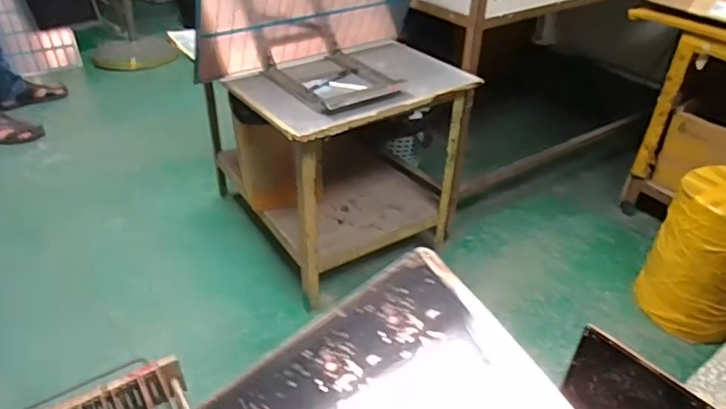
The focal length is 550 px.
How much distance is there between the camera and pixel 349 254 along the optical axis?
48.29 inches

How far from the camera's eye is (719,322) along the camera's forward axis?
3.802 feet

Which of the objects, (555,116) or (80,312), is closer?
(80,312)

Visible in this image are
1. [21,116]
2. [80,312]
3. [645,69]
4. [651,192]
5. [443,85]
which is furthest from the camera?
[21,116]

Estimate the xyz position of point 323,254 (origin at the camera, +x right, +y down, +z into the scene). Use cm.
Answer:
(-8.7, 11.1, 121.6)

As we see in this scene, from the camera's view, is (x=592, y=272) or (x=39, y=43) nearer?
(x=592, y=272)

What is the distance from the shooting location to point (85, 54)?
2.540 metres

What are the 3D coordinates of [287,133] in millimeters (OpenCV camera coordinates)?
(-133, -125, 966)

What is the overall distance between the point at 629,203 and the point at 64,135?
1.840m

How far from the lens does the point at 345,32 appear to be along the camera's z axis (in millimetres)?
1214

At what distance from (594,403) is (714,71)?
1042mm

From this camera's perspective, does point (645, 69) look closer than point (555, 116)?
Yes

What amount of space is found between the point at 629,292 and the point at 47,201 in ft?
5.095

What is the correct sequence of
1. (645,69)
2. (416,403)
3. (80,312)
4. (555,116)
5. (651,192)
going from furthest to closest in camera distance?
1. (555,116)
2. (645,69)
3. (651,192)
4. (80,312)
5. (416,403)

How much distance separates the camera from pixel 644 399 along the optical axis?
0.548 metres

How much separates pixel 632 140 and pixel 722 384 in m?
1.254

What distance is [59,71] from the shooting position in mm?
2322

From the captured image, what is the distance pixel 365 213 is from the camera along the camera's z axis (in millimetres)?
1329

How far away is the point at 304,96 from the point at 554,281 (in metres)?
0.715

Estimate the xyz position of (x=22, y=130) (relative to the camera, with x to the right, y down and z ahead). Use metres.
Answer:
(-1.138, -0.247, 1.829)

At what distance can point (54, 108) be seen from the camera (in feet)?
6.779

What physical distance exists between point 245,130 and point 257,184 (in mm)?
135

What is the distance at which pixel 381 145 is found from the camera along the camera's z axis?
61.08 inches
